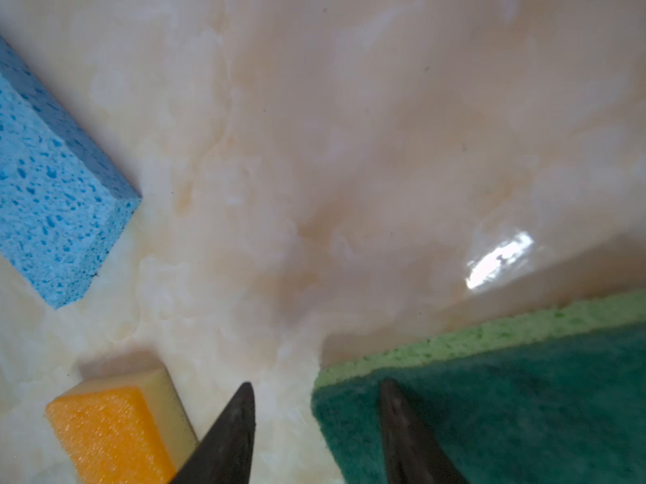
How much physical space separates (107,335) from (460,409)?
0.559 ft

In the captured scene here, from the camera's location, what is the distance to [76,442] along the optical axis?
139 millimetres

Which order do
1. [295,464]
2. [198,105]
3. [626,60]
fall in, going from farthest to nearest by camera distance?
1. [295,464]
2. [198,105]
3. [626,60]

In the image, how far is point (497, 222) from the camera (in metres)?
0.085

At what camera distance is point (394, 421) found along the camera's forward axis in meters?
0.077

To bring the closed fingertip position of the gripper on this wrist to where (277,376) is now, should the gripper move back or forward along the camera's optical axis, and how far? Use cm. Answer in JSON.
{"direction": "forward", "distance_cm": 2.7}

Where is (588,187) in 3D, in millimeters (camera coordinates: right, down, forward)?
(73, -14, 77)

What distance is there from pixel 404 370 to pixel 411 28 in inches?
3.86

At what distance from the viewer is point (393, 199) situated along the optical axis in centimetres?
9.1

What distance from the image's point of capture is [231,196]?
106 mm

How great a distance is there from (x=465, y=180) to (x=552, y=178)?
0.022 metres

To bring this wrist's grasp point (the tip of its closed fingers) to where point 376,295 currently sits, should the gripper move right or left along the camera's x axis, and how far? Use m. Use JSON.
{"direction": "right", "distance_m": 0.023}

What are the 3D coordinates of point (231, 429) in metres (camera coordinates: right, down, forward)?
(-0.024, 0.046, 0.070)

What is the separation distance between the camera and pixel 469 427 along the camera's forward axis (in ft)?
0.278

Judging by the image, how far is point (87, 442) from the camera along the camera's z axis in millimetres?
136

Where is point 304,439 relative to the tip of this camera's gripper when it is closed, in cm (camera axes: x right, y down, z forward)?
(-0.5, 3.5, 3.1)

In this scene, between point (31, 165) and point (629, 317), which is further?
point (31, 165)

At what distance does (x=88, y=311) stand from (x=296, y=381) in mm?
120

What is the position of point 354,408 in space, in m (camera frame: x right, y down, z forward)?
(0.011, 0.053, 0.093)

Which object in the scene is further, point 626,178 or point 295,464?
point 295,464

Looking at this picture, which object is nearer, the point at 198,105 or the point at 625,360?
the point at 625,360

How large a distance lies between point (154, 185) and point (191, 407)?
10.7 centimetres

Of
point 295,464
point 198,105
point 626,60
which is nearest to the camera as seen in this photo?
point 626,60

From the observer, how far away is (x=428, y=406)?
0.087 metres

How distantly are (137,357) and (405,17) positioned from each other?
18.1cm

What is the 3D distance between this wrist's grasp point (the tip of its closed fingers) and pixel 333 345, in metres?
0.021

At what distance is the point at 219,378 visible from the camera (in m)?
0.130
